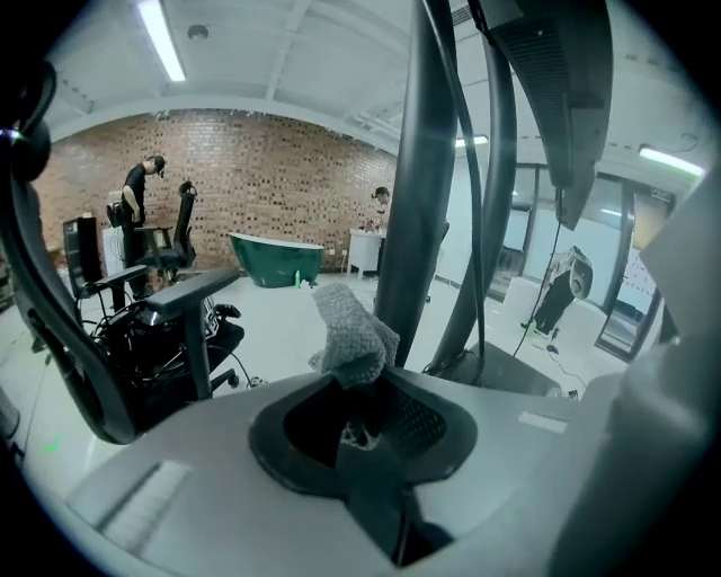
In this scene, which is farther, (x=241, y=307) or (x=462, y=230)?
(x=462, y=230)

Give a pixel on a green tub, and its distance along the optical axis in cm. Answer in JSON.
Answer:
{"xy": [273, 258], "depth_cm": 198.5}

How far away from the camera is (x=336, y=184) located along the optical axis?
2.616m

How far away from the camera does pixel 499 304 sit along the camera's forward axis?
2.571 metres

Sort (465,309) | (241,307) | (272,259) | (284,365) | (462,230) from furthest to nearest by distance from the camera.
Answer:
1. (462,230)
2. (272,259)
3. (241,307)
4. (284,365)
5. (465,309)

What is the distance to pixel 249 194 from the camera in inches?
78.74

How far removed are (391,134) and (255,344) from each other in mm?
3716

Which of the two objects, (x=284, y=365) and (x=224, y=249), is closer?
(x=284, y=365)

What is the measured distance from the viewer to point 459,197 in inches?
110.57

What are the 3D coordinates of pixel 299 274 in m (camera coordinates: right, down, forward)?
(-0.851, -0.155, 2.251)

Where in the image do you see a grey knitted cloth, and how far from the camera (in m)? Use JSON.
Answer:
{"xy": [352, 339], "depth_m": 0.092}

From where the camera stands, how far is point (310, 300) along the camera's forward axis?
6.465ft

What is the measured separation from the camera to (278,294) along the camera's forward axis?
78.28 inches

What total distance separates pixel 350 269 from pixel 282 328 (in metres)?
2.099

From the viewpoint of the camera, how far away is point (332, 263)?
123.78 inches

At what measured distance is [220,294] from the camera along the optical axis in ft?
5.740

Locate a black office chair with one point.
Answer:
(196, 347)

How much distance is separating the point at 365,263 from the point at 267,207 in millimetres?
1810

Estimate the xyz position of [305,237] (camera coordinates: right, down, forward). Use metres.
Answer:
(-0.916, -0.803, 2.689)

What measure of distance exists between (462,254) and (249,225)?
144.49 inches
